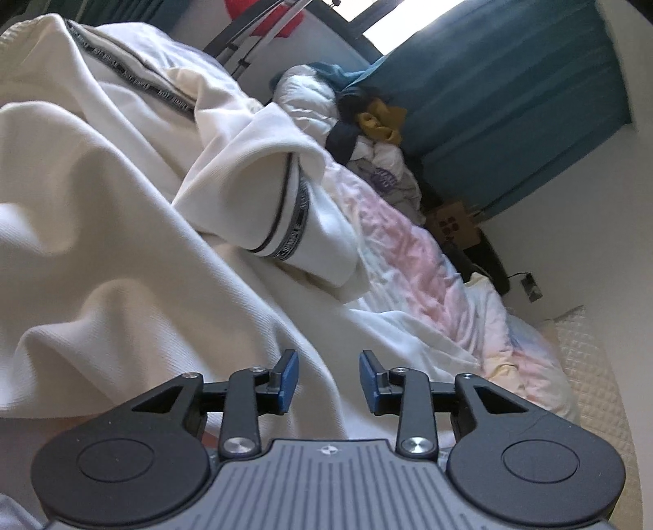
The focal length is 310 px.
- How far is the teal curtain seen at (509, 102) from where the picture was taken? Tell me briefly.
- Looking through the camera, the teal curtain seen at (509, 102) is about 134.1 centimeters away.
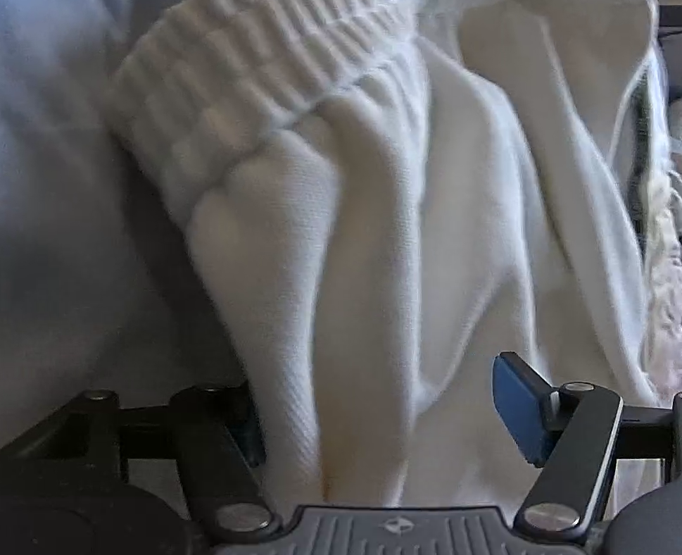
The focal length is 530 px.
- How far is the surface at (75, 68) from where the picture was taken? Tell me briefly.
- Looking through the camera, the surface at (75, 68) is about 12.2 centimeters away.
